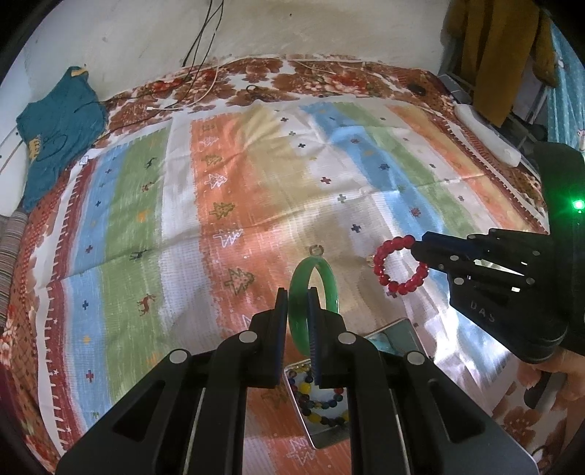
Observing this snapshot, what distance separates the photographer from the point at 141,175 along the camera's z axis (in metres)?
0.371

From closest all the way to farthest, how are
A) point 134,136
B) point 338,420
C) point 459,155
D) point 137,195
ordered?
point 338,420
point 137,195
point 134,136
point 459,155

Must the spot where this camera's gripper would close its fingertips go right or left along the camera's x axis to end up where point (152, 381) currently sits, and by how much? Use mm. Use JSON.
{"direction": "left", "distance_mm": 43}

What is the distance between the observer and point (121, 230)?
11.74 inches

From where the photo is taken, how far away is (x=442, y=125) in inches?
25.83

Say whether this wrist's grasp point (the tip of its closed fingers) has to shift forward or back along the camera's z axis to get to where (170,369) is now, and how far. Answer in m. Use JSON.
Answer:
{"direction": "back", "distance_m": 0.076}

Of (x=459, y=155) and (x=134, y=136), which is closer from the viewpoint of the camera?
(x=134, y=136)

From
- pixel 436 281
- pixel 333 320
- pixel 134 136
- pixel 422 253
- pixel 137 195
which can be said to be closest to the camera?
pixel 333 320

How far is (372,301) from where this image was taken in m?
0.281

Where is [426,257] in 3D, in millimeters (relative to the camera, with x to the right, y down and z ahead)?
(104, 13, 158)

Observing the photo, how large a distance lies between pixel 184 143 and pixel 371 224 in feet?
1.405

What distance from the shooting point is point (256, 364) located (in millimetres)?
67

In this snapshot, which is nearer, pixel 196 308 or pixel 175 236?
pixel 196 308

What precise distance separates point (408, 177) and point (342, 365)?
46.1 centimetres

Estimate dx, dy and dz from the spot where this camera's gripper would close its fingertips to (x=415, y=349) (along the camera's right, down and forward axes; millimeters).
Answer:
(125, 79, 63)

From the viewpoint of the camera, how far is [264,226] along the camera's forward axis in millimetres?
324

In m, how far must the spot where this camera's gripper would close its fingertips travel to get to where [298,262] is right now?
0.176

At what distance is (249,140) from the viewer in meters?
0.448

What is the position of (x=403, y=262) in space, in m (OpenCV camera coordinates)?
(0.165, 0.034, 0.318)

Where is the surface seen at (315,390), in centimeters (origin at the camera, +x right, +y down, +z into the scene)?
(2.1, 17.0, 21.4)

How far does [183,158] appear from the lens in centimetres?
40.0

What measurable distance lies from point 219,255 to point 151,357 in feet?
0.549

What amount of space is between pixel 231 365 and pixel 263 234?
261 mm

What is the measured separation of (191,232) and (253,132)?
28.6 centimetres

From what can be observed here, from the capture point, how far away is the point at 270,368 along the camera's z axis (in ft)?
0.212

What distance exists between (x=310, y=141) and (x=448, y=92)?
983mm

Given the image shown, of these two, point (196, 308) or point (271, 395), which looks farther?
point (196, 308)
